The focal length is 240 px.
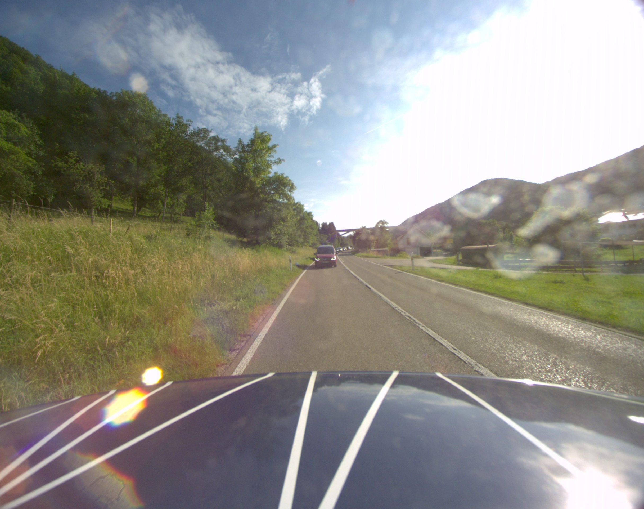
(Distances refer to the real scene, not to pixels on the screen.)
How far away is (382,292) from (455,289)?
282 cm

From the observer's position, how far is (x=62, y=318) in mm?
3953

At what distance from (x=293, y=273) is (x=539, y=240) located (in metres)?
45.1

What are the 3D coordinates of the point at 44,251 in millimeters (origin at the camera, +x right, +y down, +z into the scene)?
(-6966, -68, 5822)

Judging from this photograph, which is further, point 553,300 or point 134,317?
point 553,300

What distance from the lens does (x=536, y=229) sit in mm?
40404

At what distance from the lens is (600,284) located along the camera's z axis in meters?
12.3

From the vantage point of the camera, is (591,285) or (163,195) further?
(163,195)

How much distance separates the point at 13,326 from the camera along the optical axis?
10.9 ft

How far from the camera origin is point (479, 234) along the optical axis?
59819mm

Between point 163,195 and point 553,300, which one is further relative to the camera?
point 163,195

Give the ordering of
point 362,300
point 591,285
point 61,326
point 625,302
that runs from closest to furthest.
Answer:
point 61,326 < point 362,300 < point 625,302 < point 591,285

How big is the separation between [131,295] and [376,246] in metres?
53.3

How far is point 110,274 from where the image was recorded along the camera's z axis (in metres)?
5.80

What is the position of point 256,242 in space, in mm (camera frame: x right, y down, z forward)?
(-7648, -1409, 27669)

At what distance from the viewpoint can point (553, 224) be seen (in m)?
40.8

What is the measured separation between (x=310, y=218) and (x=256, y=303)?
5407 centimetres

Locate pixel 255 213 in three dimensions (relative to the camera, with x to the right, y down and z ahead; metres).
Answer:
(-6.95, -4.24, 24.63)

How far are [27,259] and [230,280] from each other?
5.29m

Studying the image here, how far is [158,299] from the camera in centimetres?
607

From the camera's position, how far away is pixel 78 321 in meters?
4.05

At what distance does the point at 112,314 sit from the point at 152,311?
732 millimetres

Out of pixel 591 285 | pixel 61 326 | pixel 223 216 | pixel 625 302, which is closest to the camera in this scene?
pixel 61 326
